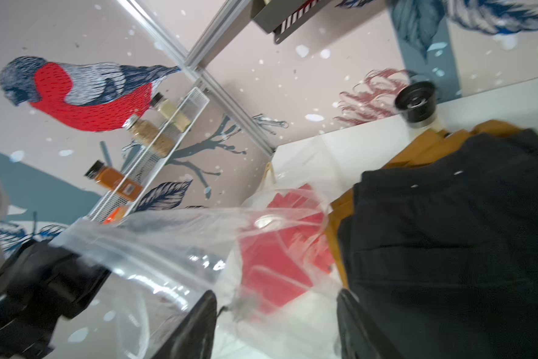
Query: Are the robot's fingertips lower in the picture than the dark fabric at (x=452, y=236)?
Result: yes
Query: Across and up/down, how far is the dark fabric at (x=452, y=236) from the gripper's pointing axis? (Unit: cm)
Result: 18.2 centimetres to the right, then 5.2 centimetres down
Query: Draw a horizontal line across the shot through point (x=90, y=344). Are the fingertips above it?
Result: yes
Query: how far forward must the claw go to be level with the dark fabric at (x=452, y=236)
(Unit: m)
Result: ~0.103 metres
